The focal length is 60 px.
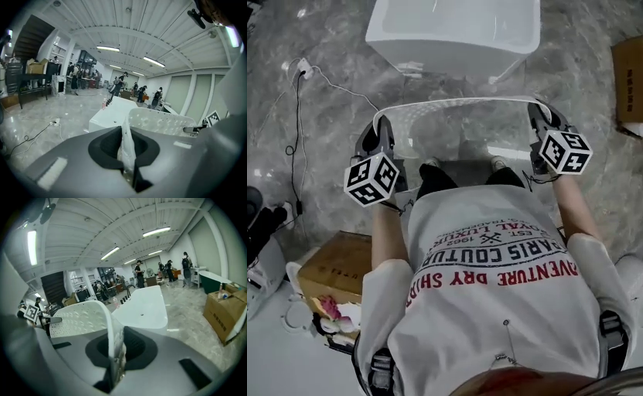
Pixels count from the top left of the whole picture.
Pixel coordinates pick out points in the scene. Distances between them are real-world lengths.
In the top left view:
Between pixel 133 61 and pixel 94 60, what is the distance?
3424 millimetres

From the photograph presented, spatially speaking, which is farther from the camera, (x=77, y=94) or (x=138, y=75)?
(x=138, y=75)

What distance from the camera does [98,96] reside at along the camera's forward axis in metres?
3.152

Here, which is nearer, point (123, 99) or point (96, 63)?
point (123, 99)

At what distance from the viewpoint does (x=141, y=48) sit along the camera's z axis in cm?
216.1

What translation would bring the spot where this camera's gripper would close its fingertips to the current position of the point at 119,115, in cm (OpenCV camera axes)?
(-3.8, 22.4, 78.2)

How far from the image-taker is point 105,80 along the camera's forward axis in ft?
16.320

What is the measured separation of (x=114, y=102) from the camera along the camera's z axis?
1389 millimetres

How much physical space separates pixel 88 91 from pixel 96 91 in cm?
54.7

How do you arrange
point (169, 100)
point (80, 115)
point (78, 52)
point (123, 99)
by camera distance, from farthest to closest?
point (78, 52)
point (169, 100)
point (123, 99)
point (80, 115)

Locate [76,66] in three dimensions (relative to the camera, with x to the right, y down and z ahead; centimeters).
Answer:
(-209.6, -143.1, 211.2)

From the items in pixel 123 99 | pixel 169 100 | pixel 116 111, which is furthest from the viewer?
pixel 169 100

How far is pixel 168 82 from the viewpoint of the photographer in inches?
129.00

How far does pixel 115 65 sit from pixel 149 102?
4.273 meters

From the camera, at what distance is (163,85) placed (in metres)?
3.718

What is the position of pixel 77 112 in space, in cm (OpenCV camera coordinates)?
(-122.1, 41.8, 133.3)

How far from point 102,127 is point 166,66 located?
4.308 meters

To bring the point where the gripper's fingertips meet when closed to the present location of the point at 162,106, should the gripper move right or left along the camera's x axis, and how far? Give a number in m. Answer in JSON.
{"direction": "right", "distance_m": 2.247}

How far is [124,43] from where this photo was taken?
211.9cm

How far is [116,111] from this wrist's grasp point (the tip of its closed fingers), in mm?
882

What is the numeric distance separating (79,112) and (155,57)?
4.022 metres

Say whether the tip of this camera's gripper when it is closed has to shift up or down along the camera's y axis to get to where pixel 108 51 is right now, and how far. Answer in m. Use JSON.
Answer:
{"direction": "up", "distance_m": 3.058}

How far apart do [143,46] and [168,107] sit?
10.523 feet

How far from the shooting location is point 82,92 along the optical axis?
2.968 metres

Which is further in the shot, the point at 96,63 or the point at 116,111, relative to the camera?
the point at 96,63

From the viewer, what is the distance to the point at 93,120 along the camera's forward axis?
584mm

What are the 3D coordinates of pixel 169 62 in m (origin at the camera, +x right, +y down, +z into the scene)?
(2.558, -1.850, 2.303)
